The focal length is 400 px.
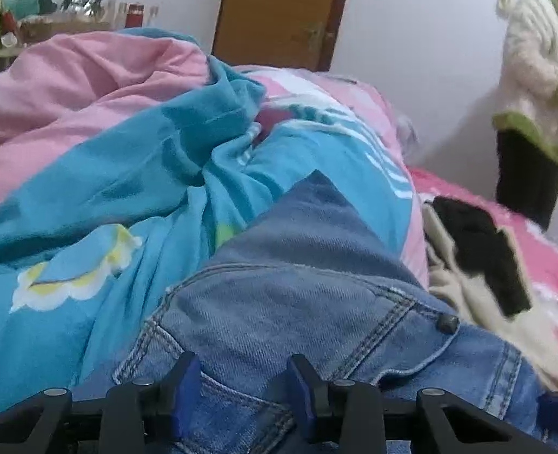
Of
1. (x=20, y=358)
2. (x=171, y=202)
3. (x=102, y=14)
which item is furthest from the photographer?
(x=102, y=14)

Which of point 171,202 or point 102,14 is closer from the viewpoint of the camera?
point 171,202

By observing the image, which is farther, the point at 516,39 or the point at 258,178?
the point at 516,39

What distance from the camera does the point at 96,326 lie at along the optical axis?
0.497ft

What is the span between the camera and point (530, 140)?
1.093 m

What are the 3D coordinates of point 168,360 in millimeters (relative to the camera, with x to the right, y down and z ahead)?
(-37, 44, 127)

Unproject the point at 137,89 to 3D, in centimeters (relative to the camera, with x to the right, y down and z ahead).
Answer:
(-9.8, -10.1, 26.7)

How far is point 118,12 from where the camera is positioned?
148.1cm

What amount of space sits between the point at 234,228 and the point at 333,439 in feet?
0.464

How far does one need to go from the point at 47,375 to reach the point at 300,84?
1.675ft

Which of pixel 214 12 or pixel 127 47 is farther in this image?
pixel 214 12

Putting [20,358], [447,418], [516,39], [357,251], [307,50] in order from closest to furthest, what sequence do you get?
1. [447,418]
2. [20,358]
3. [357,251]
4. [516,39]
5. [307,50]

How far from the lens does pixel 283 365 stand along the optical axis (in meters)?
0.131

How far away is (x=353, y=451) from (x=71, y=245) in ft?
0.556

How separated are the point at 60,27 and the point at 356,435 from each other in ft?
5.274

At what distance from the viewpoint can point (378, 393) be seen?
0.093 m

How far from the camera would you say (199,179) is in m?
0.270

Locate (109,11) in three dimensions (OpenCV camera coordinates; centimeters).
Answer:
(-68.4, -94.3, 145.0)

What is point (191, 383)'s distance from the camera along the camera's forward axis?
112 mm

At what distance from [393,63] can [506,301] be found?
1695mm

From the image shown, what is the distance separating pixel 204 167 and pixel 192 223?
0.074 metres

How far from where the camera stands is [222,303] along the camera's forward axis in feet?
0.482

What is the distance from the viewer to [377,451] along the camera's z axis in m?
0.068
